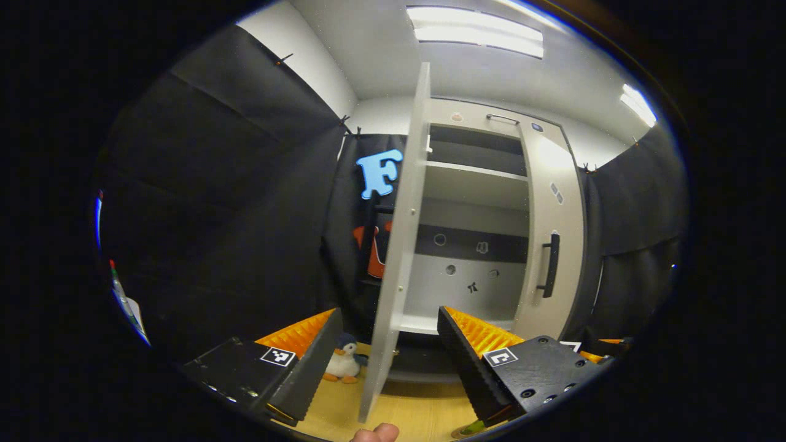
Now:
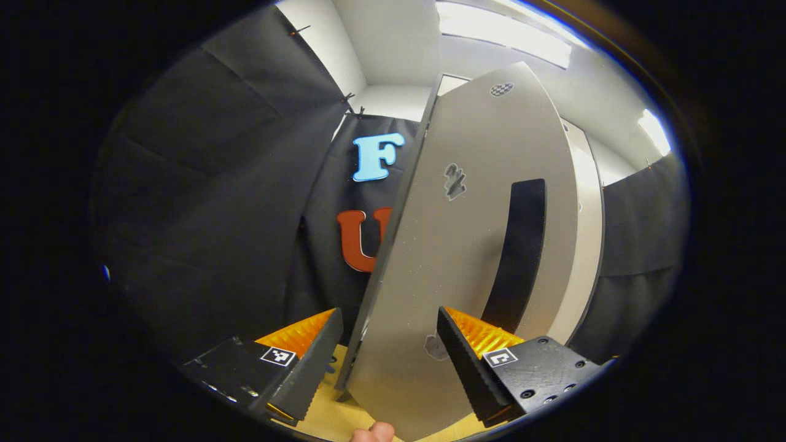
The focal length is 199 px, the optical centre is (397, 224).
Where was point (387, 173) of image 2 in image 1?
[392, 188]
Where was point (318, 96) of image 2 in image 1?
[316, 122]
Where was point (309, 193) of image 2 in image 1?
[323, 214]
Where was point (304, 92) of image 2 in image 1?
[302, 121]
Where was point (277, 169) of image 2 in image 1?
[292, 196]
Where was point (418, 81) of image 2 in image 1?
[405, 92]
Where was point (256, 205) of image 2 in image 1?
[278, 232]
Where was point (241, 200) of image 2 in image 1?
[265, 229]
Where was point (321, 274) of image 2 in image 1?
[345, 287]
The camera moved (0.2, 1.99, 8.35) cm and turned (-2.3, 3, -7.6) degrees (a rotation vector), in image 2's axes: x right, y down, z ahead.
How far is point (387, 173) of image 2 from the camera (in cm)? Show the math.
Match in image 1: (392, 188)
Lens distortion: too large to triangulate
Estimated depth: about 93.6 cm
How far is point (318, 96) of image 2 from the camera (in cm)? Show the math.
Match in image 1: (316, 122)
Lens distortion: too large to triangulate
Estimated depth: about 65.7 cm
